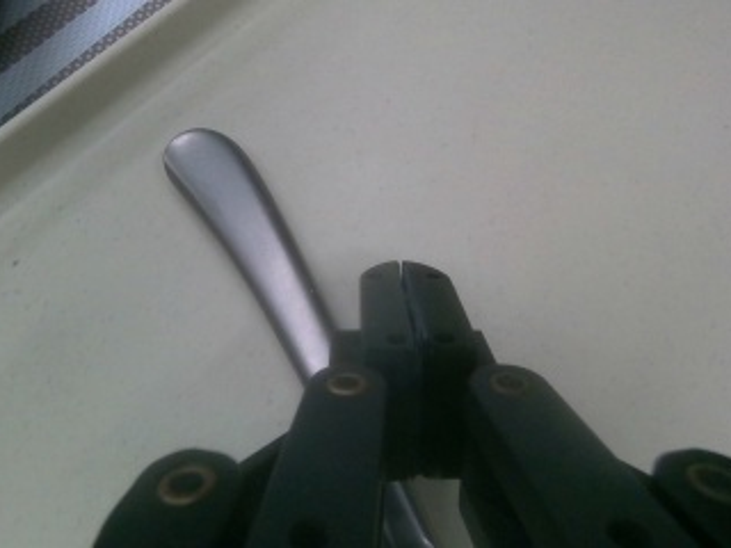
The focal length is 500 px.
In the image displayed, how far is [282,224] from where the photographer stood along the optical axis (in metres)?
0.118

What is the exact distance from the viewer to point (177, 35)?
0.420 feet

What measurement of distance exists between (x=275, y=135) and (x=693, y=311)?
0.373 ft

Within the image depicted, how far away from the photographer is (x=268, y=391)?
0.107 metres

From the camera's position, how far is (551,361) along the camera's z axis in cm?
11.6

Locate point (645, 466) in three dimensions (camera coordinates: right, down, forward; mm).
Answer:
(62, 43, 110)

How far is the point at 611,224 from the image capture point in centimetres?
13.0

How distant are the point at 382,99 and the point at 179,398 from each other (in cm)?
9.2

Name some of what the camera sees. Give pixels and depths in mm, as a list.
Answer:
- silver utensil handle (238, 234): 115 mm

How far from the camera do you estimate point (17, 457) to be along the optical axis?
0.099 metres

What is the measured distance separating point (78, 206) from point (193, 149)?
3.0 centimetres

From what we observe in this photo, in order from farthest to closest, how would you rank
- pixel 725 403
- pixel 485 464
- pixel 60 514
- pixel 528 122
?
1. pixel 528 122
2. pixel 725 403
3. pixel 60 514
4. pixel 485 464

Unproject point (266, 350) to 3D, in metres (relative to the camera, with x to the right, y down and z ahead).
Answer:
(-0.022, 0.017, 0.110)

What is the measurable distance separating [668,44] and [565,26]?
33 mm

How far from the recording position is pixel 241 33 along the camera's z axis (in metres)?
0.136

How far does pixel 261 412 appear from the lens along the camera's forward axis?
0.106 meters

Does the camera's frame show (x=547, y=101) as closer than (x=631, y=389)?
No

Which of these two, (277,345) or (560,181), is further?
(560,181)
